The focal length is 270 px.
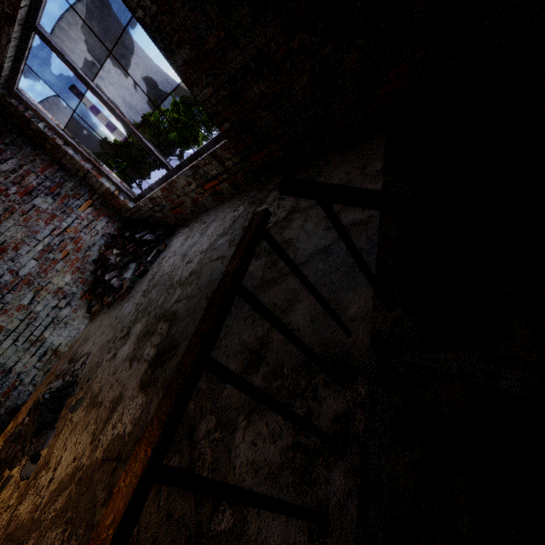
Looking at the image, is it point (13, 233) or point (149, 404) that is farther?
point (13, 233)

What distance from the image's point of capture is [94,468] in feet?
6.38

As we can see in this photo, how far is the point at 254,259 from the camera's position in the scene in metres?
2.52

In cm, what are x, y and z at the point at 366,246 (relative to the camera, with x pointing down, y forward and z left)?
(-17, 175, -61)

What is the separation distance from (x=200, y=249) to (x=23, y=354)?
293 cm

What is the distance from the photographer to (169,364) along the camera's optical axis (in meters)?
2.23

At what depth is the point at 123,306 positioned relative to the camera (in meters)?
3.93

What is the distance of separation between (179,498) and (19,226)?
457cm

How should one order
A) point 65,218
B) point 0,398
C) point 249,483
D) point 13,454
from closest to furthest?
point 249,483 < point 13,454 < point 0,398 < point 65,218

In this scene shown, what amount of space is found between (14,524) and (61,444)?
54cm

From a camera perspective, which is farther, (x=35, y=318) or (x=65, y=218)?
(x=65, y=218)

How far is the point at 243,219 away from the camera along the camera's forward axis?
333cm

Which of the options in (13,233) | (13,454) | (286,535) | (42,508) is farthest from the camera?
(13,233)

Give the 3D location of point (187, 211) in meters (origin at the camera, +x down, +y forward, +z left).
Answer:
(-1.03, 4.63, 1.44)

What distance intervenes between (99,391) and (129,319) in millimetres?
964

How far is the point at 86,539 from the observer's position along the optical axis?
1.57 metres

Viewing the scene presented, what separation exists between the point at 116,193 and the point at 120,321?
2497 millimetres

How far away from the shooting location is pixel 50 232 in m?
4.30

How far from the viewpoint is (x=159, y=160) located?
4102 millimetres

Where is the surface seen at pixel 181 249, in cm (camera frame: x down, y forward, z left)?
(-33, 399, 133)

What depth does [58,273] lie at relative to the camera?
4.28 metres

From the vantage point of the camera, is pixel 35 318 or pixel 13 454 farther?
pixel 35 318

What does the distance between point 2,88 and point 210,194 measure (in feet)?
10.5
